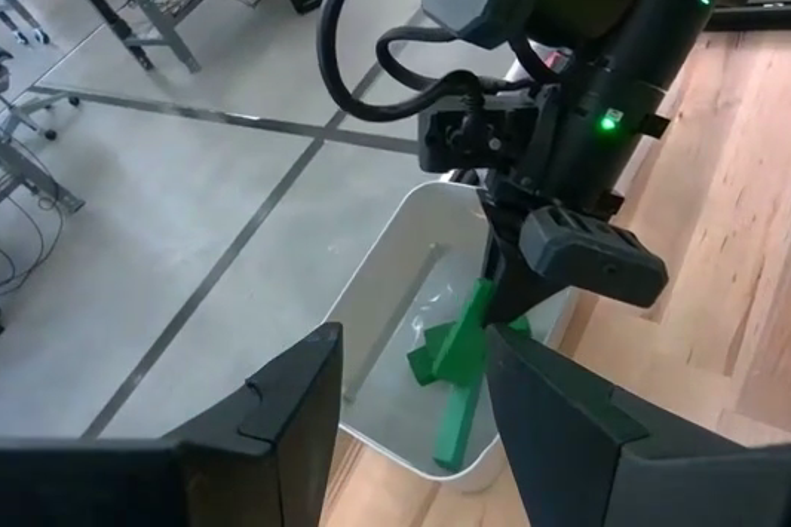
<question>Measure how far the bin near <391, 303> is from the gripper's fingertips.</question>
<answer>I estimate 0.286 meters.</answer>
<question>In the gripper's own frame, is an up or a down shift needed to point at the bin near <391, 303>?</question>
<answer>It's down.</answer>
